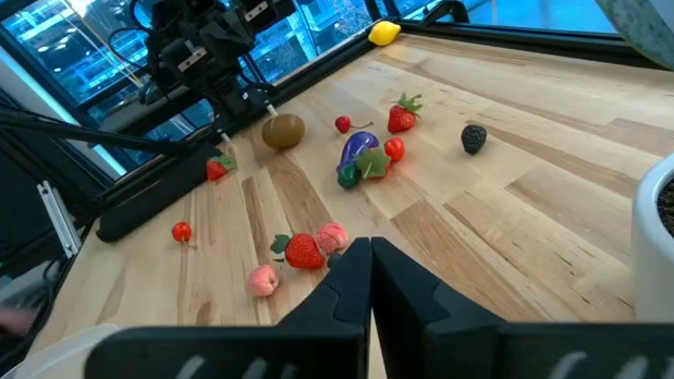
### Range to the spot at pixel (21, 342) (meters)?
The camera is 0.450 m from the spot at pixel (21, 342).

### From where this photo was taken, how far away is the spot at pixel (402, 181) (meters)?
The camera is 0.357 m from the spot at pixel (402, 181).

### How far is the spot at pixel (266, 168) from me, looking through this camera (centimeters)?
I'd say 52.4 cm.

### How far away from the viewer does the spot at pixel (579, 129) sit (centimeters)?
The spot at pixel (579, 129) sits about 30.3 cm away.

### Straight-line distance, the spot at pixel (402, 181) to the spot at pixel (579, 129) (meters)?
My estimate is 0.160 m.

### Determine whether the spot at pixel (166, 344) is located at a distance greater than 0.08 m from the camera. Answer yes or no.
No.

